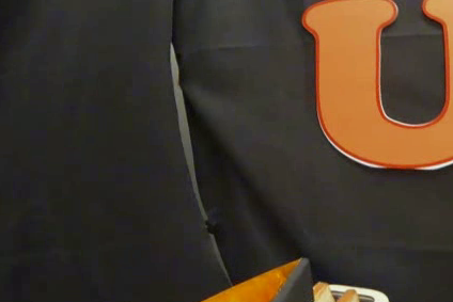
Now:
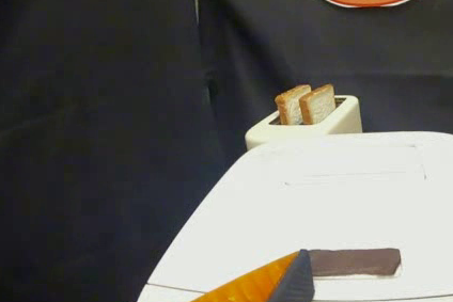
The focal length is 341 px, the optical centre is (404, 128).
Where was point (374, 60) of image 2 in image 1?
[409, 233]
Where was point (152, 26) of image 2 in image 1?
[134, 168]
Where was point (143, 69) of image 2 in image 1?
[132, 219]
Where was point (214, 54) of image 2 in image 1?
[215, 196]
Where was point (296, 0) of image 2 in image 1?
[307, 148]
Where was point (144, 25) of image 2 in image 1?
[124, 167]
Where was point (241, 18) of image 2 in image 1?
[241, 160]
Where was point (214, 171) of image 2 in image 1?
out of view
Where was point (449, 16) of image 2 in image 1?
out of view
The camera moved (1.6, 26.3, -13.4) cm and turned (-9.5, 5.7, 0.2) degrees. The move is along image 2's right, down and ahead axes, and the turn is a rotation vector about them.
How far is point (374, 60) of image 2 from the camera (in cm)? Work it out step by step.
Match in image 1: (409, 233)
Lens distortion: too large to triangulate
Estimated depth ≈ 69.0 cm
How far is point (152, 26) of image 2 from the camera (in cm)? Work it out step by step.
Match in image 1: (134, 168)
Lens distortion: too large to triangulate
Estimated depth ≈ 56.4 cm
